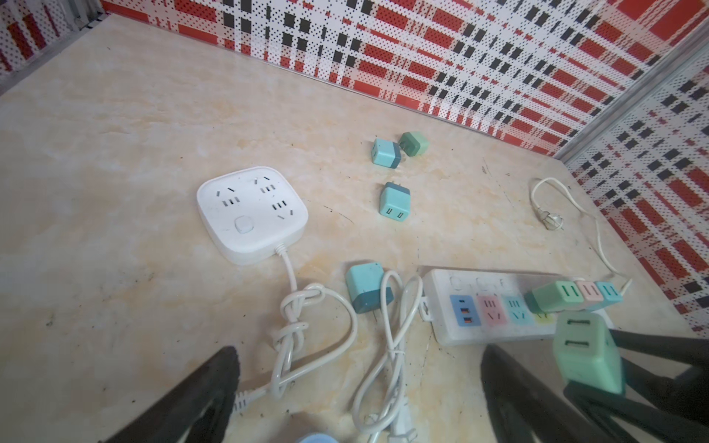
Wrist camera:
<question>To stretch a string straight from the camera to one object, which needs the shorter string, the white power strip @ [478, 311] or the mint green plug @ [587, 354]?</question>
<answer>the mint green plug</answer>
<question>If the camera faces along -z, as in OpenGL, which would have the larger z coordinate, the mint green plug @ [587, 354] or the white power strip @ [478, 311]?</question>
<answer>the mint green plug</answer>
<question>Is the white power strip @ [478, 311]'s pixel x-coordinate less than half the image width?</question>
<answer>no</answer>
<question>Sweeping a ruler's edge top-to-bottom across the picture, which object does it meet first, the mint green plug @ [587, 354] or the teal plug @ [363, 279]?</question>
<answer>the teal plug</answer>
<question>Shifting my gaze from the mint green plug @ [587, 354] to the teal plug @ [363, 279] in this shot, do my eyes move right or left?</question>
<answer>left</answer>
<question>Rotate the picture 90 degrees clockwise. Does the teal plug @ [363, 279] end up below or above the mint green plug @ [587, 354]?</question>
<answer>above</answer>
